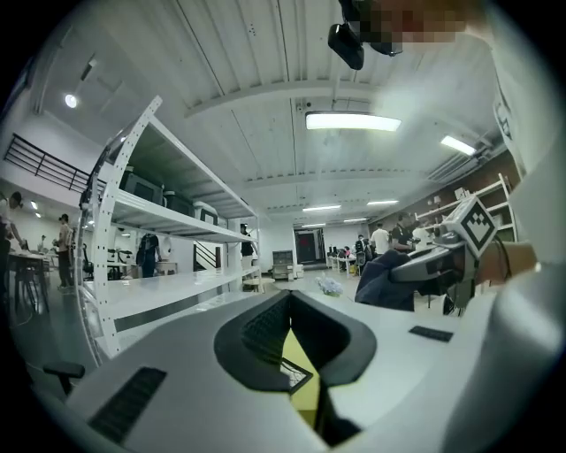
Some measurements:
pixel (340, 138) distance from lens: 1.85m
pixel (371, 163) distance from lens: 2.45m
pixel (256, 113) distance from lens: 1.38m
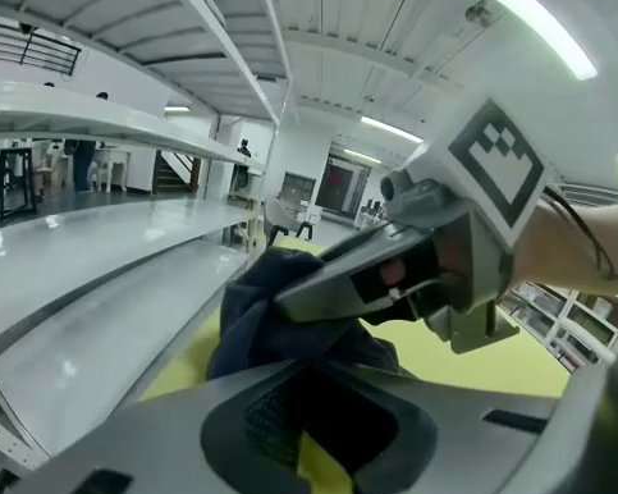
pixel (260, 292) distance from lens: 0.13m
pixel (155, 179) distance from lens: 2.88m
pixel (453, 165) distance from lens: 0.08m
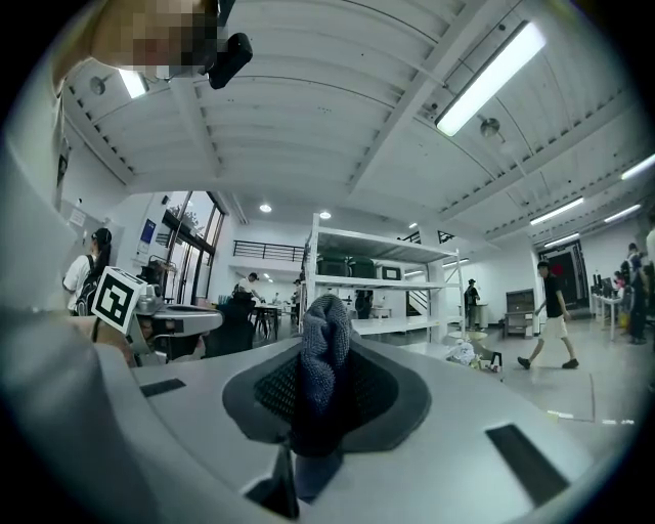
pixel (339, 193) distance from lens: 2.11m
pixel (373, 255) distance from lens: 2.02m
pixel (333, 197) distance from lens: 2.08m
